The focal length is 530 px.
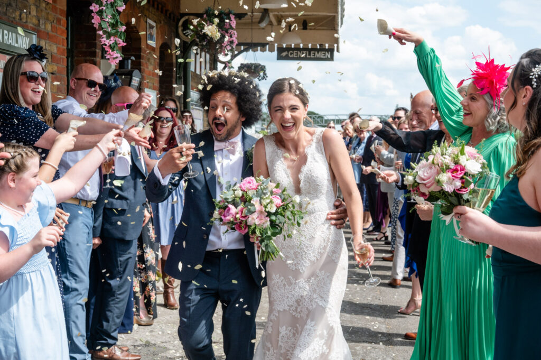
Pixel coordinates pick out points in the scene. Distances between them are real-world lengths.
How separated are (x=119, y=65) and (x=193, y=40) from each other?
159 cm

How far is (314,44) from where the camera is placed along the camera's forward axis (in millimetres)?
15641

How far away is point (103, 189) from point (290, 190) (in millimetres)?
2100

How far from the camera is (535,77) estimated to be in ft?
8.36

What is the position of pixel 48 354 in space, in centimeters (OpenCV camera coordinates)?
(-129, 101, 308)

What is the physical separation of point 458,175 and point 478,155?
276mm

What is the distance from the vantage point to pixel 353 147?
13523 millimetres

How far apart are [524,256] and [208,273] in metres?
2.19

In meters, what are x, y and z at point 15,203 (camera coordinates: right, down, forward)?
(-1.49, 0.14, 3.11)

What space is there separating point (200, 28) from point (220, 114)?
5871mm

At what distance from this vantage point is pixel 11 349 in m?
2.95

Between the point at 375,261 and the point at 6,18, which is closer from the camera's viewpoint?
the point at 6,18

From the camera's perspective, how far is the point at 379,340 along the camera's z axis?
5.86 m

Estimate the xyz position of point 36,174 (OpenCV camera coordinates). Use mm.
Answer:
(-1388, -34, 3156)

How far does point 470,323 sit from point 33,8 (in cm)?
543

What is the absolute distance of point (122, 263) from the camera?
5.21 metres

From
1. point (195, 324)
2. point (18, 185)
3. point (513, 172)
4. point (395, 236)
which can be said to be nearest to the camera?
point (513, 172)

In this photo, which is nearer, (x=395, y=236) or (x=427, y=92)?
(x=427, y=92)

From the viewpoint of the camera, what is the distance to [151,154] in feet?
21.8

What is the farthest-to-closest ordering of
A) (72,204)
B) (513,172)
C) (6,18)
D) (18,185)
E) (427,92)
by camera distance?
(427,92) > (6,18) > (72,204) > (18,185) > (513,172)

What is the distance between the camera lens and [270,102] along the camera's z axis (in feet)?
13.6

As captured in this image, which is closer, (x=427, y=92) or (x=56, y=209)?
(x=56, y=209)

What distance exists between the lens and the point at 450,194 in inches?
114
